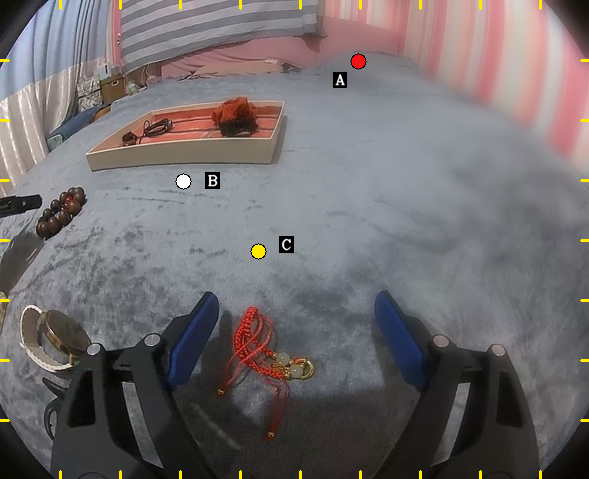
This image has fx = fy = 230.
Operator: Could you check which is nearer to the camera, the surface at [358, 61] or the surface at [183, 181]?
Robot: The surface at [183, 181].
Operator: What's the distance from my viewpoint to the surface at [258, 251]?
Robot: 17 cm.
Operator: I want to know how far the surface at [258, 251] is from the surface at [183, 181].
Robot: 14 cm.
